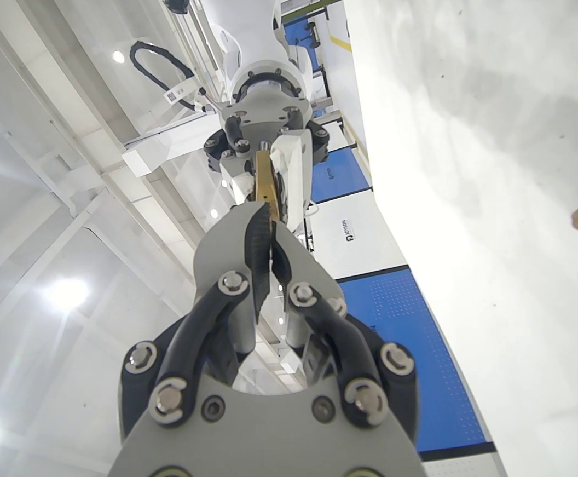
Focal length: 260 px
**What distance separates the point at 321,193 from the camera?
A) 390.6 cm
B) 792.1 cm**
A

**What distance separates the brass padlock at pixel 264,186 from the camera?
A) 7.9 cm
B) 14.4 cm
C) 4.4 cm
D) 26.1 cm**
B

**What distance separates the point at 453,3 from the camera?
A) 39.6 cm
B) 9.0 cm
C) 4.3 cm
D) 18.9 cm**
D

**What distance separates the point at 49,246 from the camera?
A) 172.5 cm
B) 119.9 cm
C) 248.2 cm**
C

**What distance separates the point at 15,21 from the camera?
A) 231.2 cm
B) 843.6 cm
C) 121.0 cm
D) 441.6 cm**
A

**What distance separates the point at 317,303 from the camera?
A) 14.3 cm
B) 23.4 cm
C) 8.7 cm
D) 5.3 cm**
C

